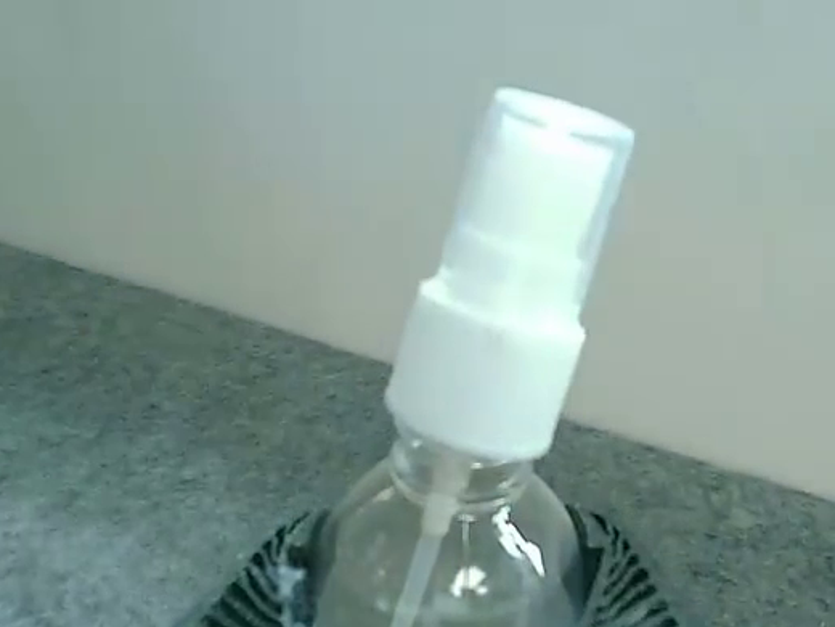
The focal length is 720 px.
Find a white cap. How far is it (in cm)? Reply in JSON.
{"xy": [484, 365], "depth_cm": 8.9}
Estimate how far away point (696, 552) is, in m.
0.270
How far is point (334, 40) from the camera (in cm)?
31.6
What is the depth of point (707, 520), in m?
0.285
